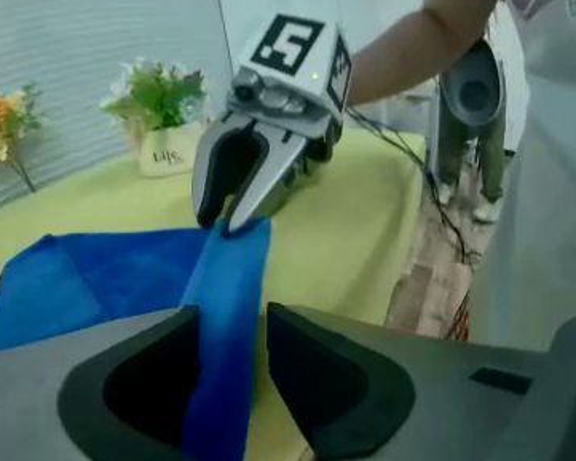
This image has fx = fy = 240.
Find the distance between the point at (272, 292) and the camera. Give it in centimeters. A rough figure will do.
16
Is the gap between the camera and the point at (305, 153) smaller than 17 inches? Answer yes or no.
yes
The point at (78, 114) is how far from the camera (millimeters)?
381
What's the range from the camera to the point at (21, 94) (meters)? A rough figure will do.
0.24
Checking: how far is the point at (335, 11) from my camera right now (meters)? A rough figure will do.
1.20
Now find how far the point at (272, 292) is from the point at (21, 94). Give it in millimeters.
578
